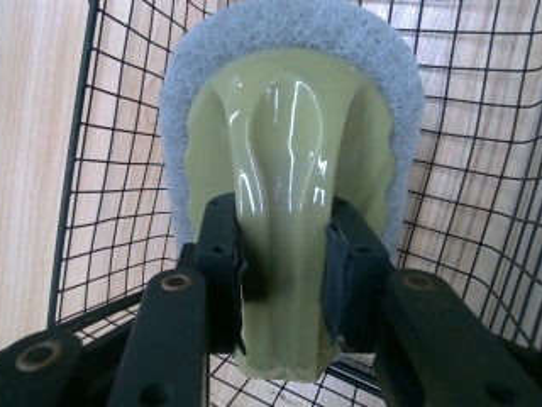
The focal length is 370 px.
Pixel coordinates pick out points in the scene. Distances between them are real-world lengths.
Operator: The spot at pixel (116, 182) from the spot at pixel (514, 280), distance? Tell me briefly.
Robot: Roughly 20.7 cm.
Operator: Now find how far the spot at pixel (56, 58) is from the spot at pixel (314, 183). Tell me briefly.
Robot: Just about 23.0 cm.
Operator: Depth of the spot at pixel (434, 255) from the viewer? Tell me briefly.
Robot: Roughly 15.9 cm from the viewpoint.
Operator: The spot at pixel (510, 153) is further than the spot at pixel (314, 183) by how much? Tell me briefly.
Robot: Looks like 6.3 cm.
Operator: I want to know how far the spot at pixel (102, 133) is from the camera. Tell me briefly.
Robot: Estimated at 22.1 cm.
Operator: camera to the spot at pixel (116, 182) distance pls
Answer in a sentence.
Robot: Its depth is about 22.1 cm.
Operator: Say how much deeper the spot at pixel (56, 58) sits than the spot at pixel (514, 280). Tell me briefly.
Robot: 8.2 cm.
